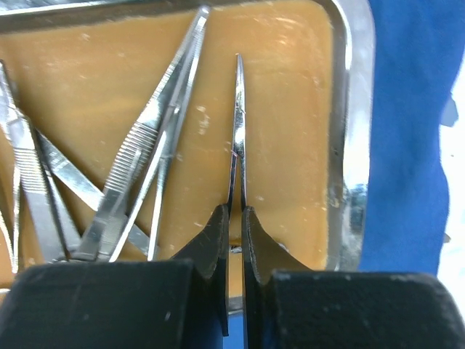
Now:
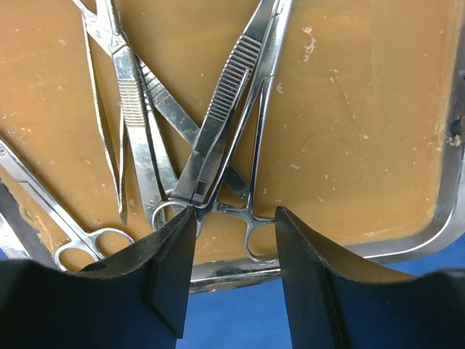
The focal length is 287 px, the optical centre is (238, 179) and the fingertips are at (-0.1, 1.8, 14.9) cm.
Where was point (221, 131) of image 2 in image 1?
[121, 200]
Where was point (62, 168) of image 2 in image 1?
out of view
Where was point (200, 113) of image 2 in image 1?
[102, 177]
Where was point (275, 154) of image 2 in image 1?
[179, 213]
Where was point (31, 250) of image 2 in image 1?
out of view
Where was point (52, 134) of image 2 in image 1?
out of view
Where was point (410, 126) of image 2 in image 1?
[299, 189]
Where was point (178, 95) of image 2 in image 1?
[77, 161]
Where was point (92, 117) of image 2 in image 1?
out of view
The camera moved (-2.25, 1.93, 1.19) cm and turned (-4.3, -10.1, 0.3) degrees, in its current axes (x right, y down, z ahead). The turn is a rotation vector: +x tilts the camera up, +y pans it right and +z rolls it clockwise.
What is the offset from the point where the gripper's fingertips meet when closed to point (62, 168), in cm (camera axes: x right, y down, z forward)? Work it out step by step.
Match in image 1: out of view, so can't triangulate
Depth ≈ 14.7 cm
Right of the camera = (x - centre x) · depth / focal length = (62 - 238) · 14.7 / 287 = -9.0 cm
Down from the camera = (y - centre y) · depth / focal length = (168 - 179) · 14.7 / 287 = -0.6 cm
From the fingertips = (right, down, depth) - fingertips = (-9.0, -0.6, 14.7) - (-0.1, 1.8, 14.9) = (-8.9, -2.4, -0.2) cm
Would the fingertips close on that exact spot? no
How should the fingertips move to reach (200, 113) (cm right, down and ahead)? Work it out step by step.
Match in image 1: (102, 177)
Lens distortion: small
Corrected for the turn = (102, 177) rotated by (4.3, 10.1, -0.3) degrees = (159, 157)
Disparity in y = 157 - 113 = 44 px
Pixels from centre = 157 - 179 = -22 px
Depth = (focal length · move down - pixels from centre · move ahead) / disparity = (287 · 1.93 - (-22) · 1.19) / 44 = (553.91 - (-26.18)) / 44 = 580.09 / 44 = 13.2 cm
Right of the camera = (x - centre x) · depth / focal length = (200 - 238) · 13.2 / 287 = -1.7 cm
Down from the camera = (y - centre y) · depth / focal length = (113 - 179) · 13.2 / 287 = -3.0 cm
From the fingertips = (right, down, depth) - fingertips = (-1.7, -3.0, 13.2) - (-0.1, 1.8, 14.9) = (-1.6, -4.8, -1.7) cm
Would the fingertips close on that exact spot? no
